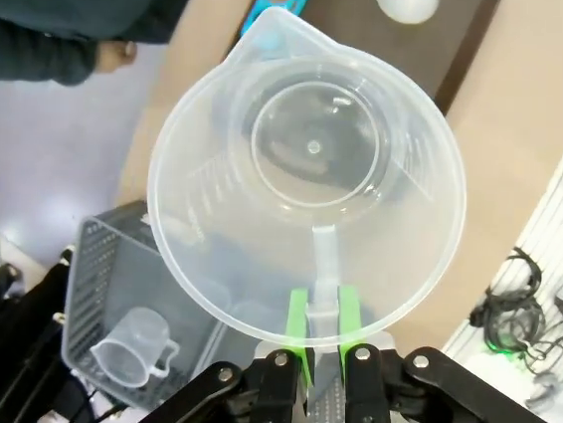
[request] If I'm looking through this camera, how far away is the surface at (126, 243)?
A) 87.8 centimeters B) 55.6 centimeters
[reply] B
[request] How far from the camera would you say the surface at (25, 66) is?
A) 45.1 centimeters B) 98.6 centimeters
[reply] A
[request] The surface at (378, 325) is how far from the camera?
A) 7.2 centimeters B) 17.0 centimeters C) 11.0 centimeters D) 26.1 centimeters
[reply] C
